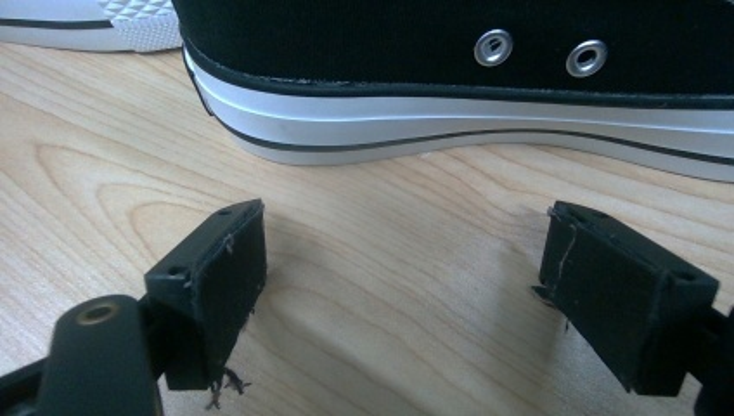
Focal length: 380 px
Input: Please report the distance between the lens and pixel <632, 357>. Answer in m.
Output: 0.064m.
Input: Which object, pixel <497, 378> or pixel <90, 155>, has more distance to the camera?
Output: Pixel <90, 155>.
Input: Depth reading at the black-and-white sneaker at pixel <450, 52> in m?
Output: 0.087m.
